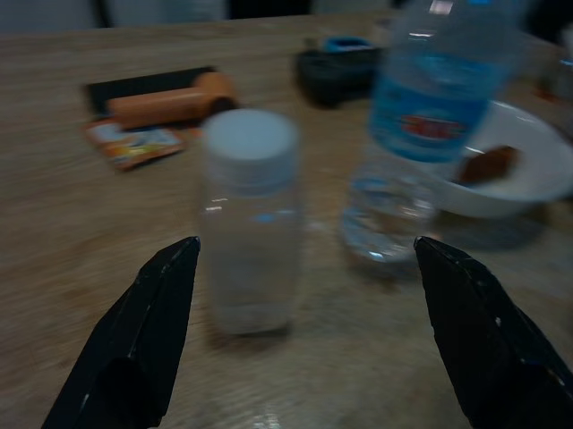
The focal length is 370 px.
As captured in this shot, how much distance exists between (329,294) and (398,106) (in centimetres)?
12.2

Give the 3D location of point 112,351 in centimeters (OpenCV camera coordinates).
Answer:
(-3.2, 2.5, 6.5)

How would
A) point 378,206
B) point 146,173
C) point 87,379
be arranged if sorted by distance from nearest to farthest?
point 87,379 → point 378,206 → point 146,173

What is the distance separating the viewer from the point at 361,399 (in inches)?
7.34

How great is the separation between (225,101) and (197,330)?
0.215 m

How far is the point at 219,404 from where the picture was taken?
18.0 cm

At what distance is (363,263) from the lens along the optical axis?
0.250 metres

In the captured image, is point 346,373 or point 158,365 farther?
point 346,373

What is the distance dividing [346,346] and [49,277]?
0.615 ft

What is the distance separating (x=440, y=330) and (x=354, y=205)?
0.456ft

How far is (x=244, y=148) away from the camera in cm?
13.4

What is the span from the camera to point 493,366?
0.229ft

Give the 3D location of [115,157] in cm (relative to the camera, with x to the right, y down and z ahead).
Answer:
(-14.9, -4.7, 30.7)

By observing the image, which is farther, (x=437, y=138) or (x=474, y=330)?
(x=437, y=138)

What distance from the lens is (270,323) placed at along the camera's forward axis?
20.5cm

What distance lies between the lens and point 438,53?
15.2 centimetres

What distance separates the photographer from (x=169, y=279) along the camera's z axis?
81 mm
